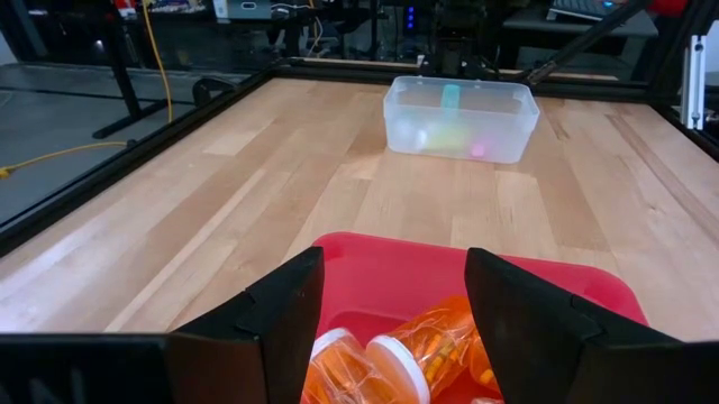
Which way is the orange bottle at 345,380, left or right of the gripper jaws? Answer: left
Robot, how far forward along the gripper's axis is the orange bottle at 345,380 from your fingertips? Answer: 43 mm
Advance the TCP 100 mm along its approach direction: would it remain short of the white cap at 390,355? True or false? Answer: false
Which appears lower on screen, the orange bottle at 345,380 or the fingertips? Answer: the orange bottle at 345,380
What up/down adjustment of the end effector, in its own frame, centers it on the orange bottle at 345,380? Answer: down: 88 mm
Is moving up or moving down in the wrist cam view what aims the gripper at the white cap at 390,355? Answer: down
